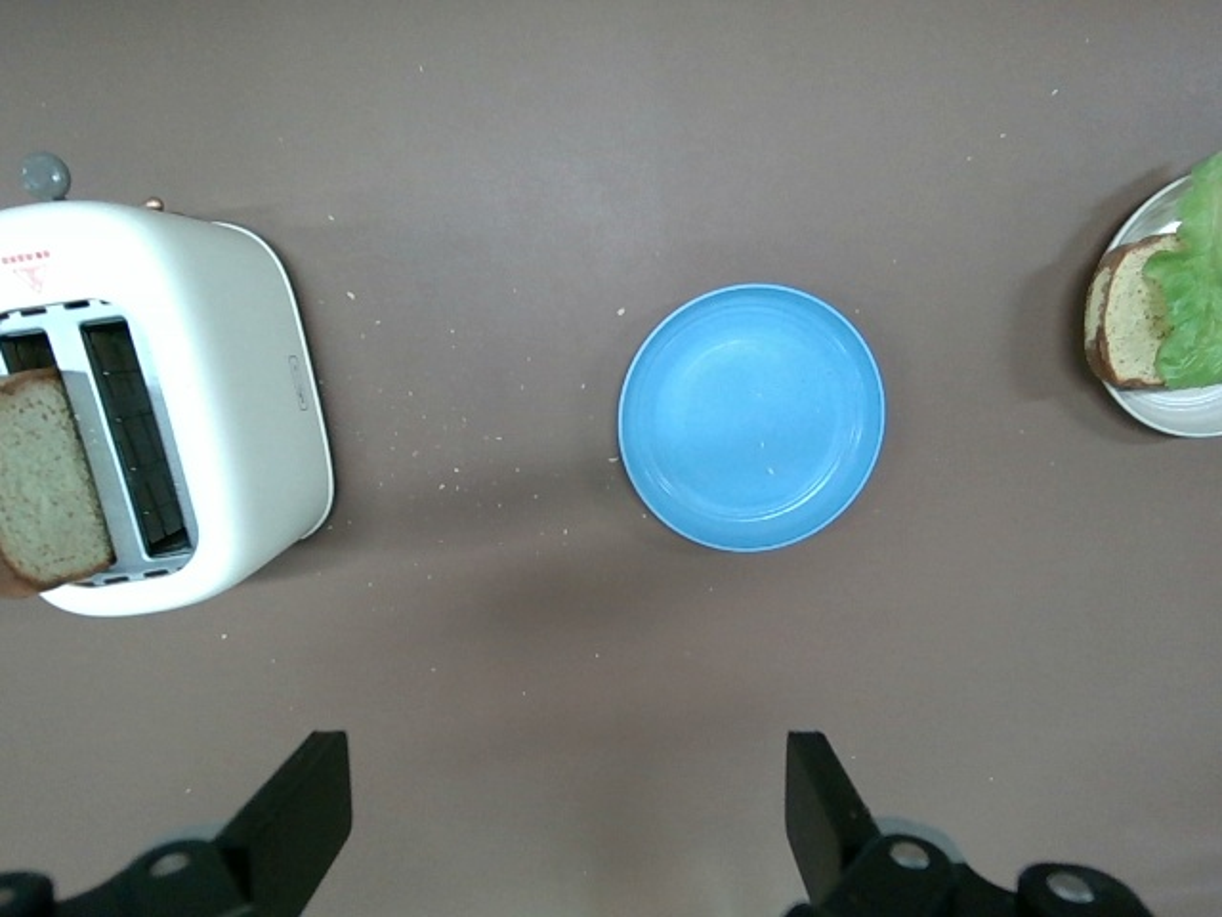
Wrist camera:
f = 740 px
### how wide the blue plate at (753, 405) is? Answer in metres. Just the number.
0.197

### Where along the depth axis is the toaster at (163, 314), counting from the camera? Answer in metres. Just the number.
0.378

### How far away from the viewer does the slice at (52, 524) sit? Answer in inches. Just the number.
14.4

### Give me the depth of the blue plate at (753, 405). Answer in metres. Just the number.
0.560

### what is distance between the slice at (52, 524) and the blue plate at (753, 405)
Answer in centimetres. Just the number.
43.7

